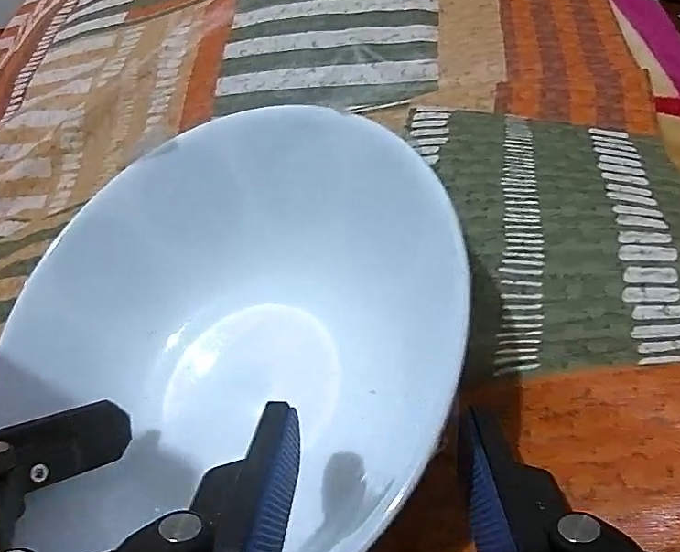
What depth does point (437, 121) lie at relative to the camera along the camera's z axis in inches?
8.07

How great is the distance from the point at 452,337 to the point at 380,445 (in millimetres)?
42

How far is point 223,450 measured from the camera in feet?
0.50

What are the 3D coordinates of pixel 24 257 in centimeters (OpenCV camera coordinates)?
(-15.6, -1.0, 24.9)

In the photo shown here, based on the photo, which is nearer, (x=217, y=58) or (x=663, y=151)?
(x=663, y=151)

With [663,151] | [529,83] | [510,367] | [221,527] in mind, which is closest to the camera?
[221,527]

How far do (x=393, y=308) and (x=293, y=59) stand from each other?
20.2 cm

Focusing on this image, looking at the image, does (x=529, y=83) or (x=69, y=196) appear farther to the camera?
(x=69, y=196)

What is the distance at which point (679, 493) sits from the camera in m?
0.09

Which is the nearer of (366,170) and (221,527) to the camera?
(221,527)

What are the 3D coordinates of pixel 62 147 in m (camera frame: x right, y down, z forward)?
(-0.179, -0.083, 0.327)

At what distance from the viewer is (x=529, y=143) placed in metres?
0.19

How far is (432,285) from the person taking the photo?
0.12m

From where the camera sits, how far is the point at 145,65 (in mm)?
328

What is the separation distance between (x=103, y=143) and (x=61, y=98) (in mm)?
78

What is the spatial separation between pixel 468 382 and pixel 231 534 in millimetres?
73

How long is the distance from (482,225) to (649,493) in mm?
90

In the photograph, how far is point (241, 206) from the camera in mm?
173

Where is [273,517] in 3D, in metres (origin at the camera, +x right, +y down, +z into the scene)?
(-0.011, 0.040, 0.087)

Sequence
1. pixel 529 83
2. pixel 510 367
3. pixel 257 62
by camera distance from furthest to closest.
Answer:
pixel 257 62, pixel 529 83, pixel 510 367

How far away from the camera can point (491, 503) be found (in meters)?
0.09

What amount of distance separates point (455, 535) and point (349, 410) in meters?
0.05

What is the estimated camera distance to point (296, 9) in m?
0.31
